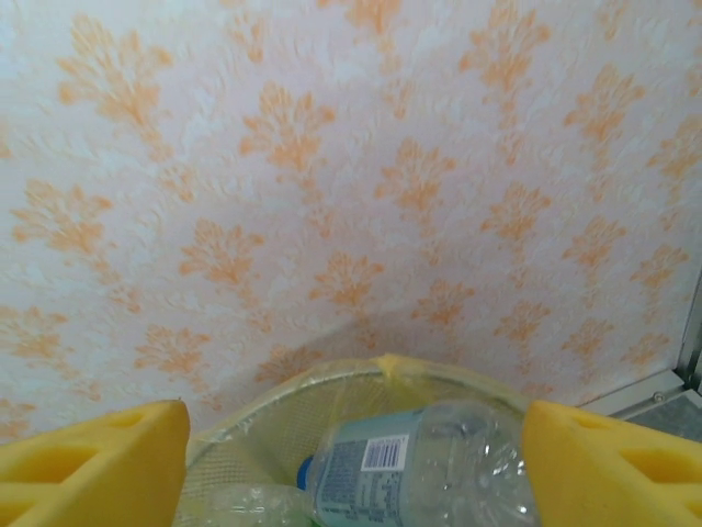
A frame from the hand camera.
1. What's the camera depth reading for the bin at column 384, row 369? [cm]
25.2
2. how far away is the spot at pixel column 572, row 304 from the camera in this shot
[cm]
41.0
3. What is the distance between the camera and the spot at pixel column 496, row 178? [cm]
31.2
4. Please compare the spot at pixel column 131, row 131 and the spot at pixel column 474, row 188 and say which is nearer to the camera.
spot at pixel column 131, row 131
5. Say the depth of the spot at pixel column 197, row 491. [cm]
24.6
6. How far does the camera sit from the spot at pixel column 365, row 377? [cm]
25.9
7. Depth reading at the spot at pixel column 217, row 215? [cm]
27.6
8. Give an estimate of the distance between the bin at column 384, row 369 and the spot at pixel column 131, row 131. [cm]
19.7
